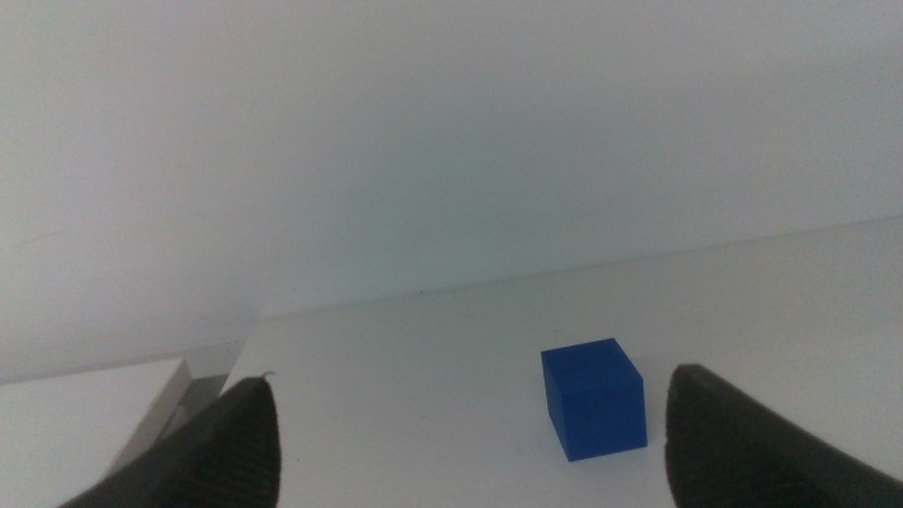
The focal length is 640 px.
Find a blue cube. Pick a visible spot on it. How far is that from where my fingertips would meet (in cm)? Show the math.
Where the fingertips would meet: at (472, 420), depth: about 11.9 cm
Blue cube: at (596, 400), depth: about 37.5 cm
Ahead = object depth - fingertip depth = 37.5 - 11.9 = 25.6 cm
Right of the fingertips: about 8.1 cm
Down from the fingertips: about 5.4 cm
Straight-line distance = sqrt(ahead^2 + right^2 + down^2) = sqrt(25.6^2 + 8.1^2 + 5.4^2) = 27.4 cm
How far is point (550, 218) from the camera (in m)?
0.63
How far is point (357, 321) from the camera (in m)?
0.62
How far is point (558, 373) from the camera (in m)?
0.39
